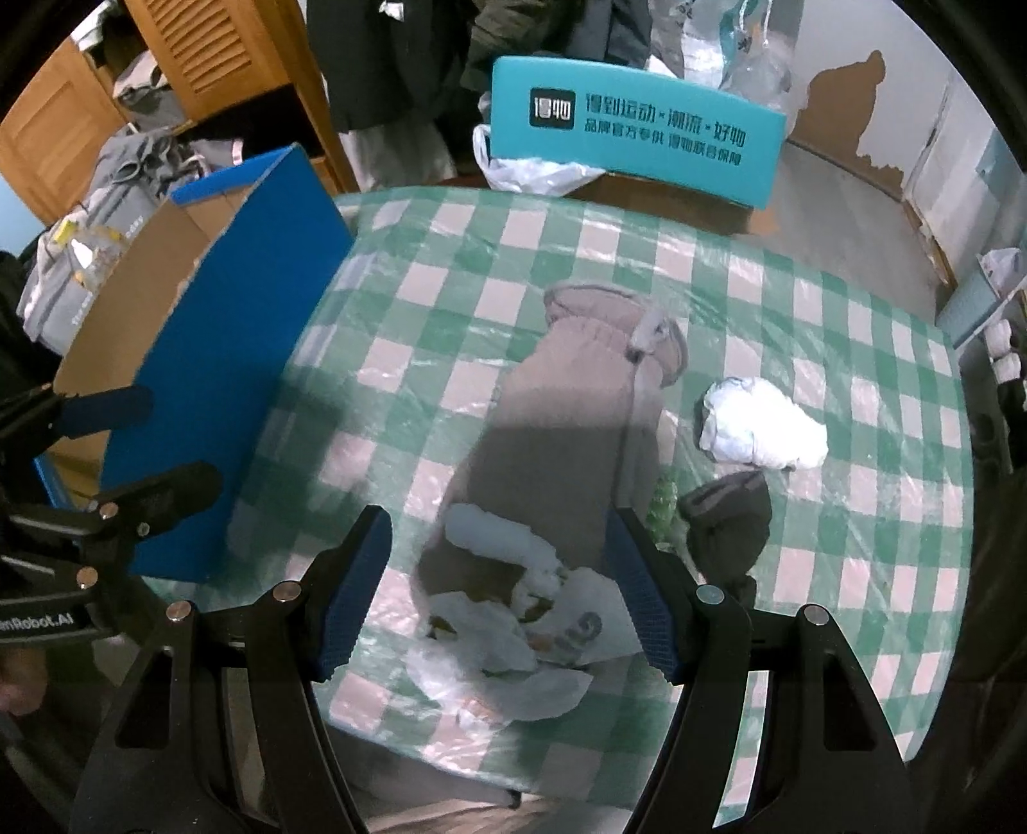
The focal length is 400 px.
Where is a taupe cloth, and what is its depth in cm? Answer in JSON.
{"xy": [565, 450], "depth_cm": 18.9}
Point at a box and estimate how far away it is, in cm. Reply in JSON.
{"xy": [626, 120], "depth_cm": 33.0}
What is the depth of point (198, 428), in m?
0.19
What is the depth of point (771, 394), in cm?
19.1
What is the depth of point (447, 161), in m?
0.70
